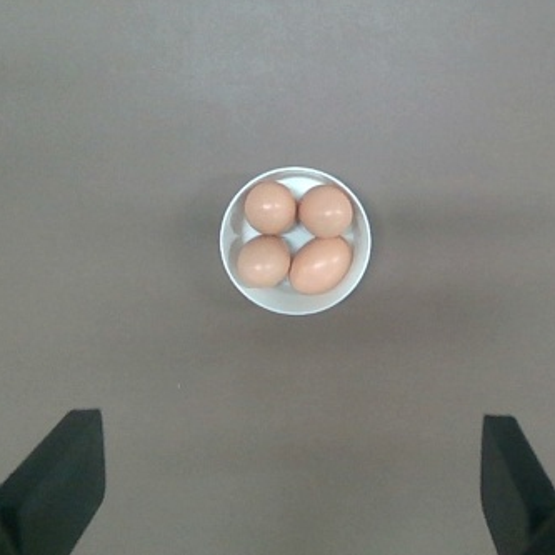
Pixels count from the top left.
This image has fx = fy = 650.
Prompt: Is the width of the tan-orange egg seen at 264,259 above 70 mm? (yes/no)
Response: no

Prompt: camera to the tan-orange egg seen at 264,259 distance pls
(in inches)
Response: The tan-orange egg seen at 264,259 sits about 20.0 in away.

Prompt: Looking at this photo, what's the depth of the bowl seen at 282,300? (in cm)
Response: It's roughly 52.1 cm from the lens.

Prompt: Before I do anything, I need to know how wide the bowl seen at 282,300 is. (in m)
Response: Probably around 0.120 m.

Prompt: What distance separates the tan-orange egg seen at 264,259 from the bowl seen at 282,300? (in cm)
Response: Roughly 4.0 cm in a straight line.

